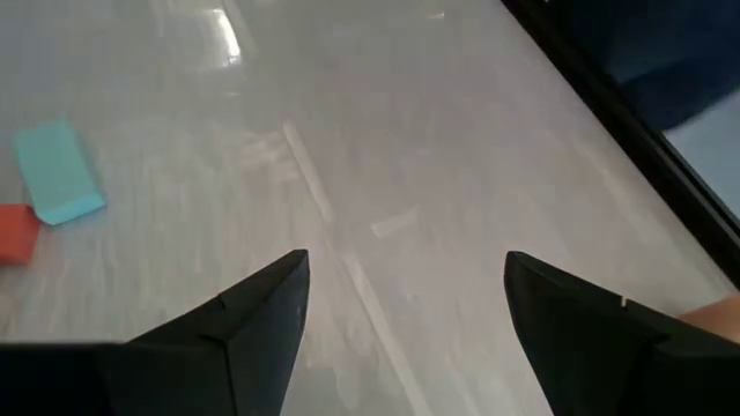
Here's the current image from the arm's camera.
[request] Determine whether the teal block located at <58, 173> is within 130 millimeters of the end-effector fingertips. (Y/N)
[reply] N
